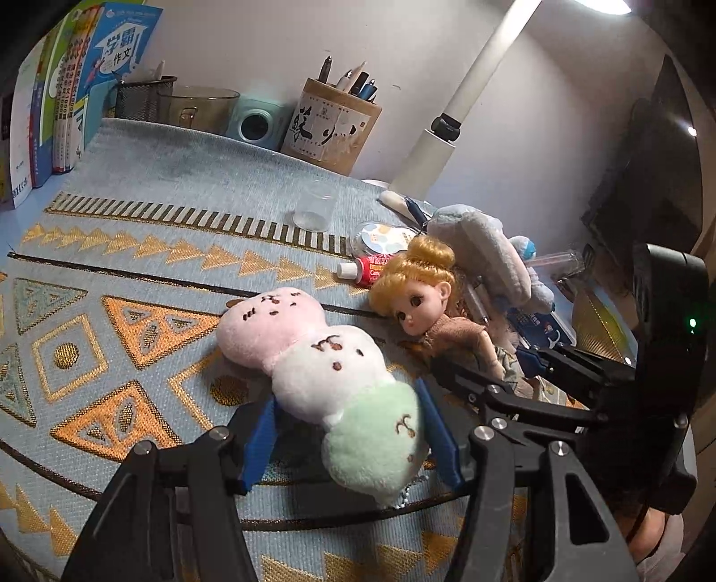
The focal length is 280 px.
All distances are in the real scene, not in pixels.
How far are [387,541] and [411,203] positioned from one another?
27.7 centimetres

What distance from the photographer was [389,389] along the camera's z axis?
9.5 centimetres

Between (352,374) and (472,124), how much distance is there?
0.441m

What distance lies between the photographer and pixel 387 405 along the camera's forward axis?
9.0 cm

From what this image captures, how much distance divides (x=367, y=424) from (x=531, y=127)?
0.534 metres

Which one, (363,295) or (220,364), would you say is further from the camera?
(363,295)

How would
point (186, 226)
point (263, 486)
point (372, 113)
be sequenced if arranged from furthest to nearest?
point (372, 113) > point (186, 226) > point (263, 486)

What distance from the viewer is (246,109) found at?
0.226 metres

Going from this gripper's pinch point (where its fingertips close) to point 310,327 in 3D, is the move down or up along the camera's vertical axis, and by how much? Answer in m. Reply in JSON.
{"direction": "up", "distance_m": 0.026}

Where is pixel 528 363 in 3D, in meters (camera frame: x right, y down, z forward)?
(0.115, 0.036, 0.149)

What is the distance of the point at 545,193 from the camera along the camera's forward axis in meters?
0.415

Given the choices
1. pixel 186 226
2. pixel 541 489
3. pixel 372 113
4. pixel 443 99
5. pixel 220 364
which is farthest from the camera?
pixel 443 99

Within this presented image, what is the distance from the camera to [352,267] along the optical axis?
19.7 cm

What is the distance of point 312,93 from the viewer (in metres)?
0.210

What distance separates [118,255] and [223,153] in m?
0.131

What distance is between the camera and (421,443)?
88 mm

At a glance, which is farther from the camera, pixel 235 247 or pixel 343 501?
pixel 235 247

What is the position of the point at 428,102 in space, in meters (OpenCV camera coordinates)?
(0.107, -0.285, 0.294)

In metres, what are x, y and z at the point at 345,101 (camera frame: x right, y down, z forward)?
(-0.006, -0.200, 0.213)

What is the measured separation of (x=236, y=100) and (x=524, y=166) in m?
0.480

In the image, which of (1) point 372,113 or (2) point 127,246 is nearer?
(2) point 127,246

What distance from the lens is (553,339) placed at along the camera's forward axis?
8.29 inches

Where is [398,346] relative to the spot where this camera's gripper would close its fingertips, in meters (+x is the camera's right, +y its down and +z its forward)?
(0.030, -0.009, 0.044)

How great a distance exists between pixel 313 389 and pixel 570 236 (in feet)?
2.268

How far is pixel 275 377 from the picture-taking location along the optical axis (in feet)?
0.321

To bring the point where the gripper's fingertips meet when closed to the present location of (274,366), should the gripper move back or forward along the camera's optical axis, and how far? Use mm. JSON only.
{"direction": "back", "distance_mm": 30}

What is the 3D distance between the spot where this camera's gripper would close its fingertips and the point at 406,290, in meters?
0.061
